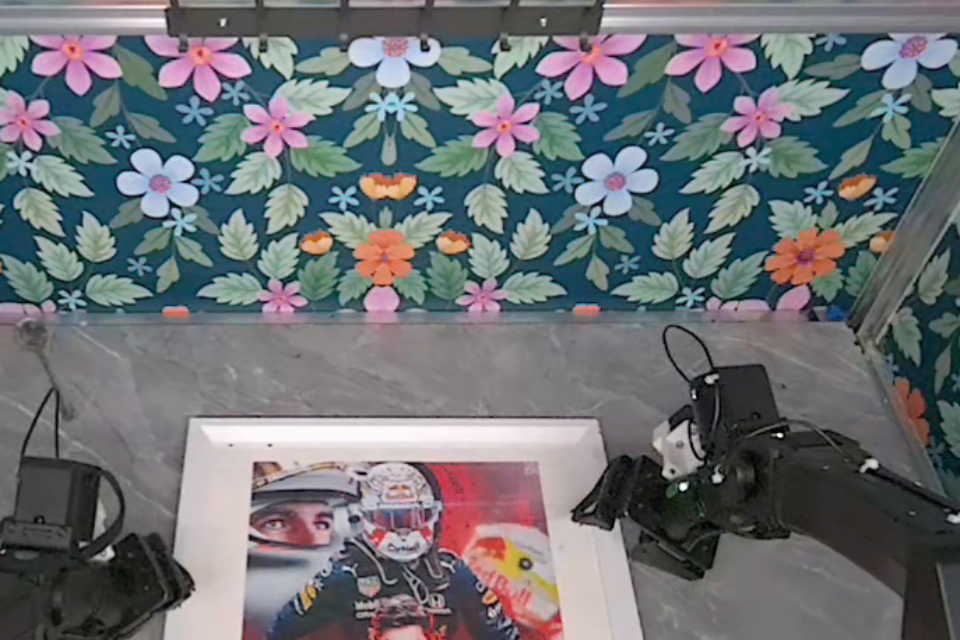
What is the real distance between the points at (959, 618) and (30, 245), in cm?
97.1
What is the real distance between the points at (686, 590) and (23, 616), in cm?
64.9
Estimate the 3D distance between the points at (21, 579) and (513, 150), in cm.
70.2
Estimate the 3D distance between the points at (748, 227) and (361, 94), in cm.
46.9
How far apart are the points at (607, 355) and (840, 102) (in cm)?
35.3
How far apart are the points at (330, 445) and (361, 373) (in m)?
0.102
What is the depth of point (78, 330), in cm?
122.1
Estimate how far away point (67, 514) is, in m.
0.753
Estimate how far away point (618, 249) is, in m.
1.189
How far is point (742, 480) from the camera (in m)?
0.743
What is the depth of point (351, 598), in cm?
98.0
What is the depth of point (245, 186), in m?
1.115
